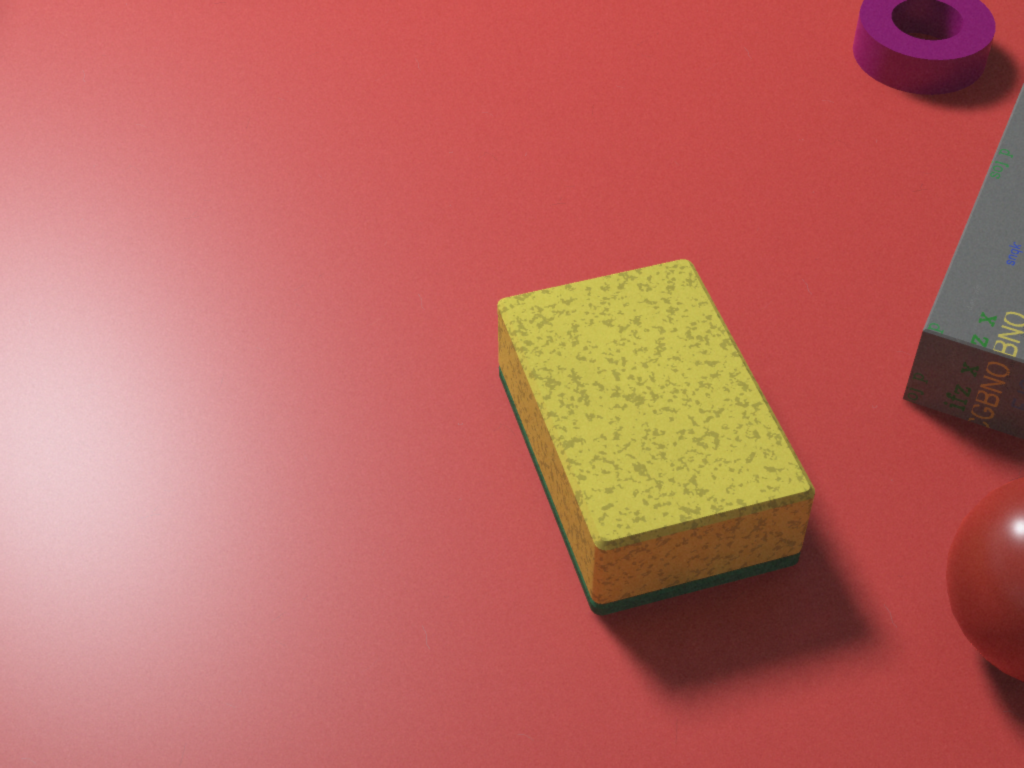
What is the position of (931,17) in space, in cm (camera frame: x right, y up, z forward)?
(19.4, 16.9, 69.0)

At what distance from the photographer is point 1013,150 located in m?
0.584

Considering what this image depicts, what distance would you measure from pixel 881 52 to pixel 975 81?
47 mm

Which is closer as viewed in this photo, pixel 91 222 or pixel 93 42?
pixel 91 222

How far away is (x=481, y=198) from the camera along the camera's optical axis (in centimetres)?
62.4

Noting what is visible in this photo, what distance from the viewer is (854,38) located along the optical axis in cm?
68.7

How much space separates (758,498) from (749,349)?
10.9 cm

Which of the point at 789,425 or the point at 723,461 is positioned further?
the point at 789,425

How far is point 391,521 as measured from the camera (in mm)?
515

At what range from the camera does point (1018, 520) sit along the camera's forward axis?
0.444m

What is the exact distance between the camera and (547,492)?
517 millimetres

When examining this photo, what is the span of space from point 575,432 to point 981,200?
194 mm

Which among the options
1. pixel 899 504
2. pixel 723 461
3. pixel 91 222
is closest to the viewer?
pixel 723 461

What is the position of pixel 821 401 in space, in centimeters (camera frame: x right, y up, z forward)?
(11.4, -0.6, 55.0)

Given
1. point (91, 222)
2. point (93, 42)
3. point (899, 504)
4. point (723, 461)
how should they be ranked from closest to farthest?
point (723, 461)
point (899, 504)
point (91, 222)
point (93, 42)

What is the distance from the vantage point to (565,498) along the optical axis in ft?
1.606

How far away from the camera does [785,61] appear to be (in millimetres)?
684

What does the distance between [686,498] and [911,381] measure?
12.0 centimetres

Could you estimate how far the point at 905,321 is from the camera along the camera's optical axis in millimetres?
576

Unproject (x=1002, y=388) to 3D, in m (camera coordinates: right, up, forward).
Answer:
(0.172, -0.002, 0.524)

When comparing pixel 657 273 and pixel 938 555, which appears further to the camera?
pixel 657 273

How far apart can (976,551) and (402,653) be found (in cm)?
18.1

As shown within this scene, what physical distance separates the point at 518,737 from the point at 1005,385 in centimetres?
21.1
